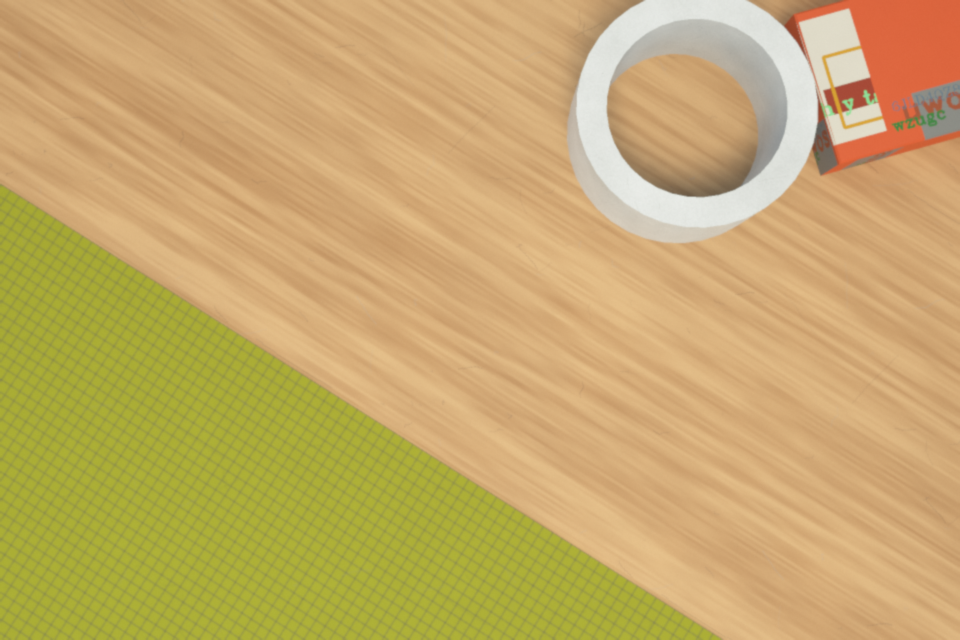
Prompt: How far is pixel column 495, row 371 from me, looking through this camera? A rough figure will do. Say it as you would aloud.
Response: four hundred ninety-eight millimetres

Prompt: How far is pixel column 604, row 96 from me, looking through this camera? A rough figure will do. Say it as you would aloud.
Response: four hundred fifty-seven millimetres

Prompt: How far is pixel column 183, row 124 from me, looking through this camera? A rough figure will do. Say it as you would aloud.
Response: five hundred five millimetres

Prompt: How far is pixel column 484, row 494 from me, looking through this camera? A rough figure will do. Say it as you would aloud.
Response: one thousand one hundred eighty-four millimetres

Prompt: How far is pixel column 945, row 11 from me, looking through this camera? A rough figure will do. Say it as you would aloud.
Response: four hundred eighty millimetres

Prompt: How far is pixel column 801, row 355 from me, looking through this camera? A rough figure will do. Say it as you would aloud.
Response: four hundred ninety-eight millimetres

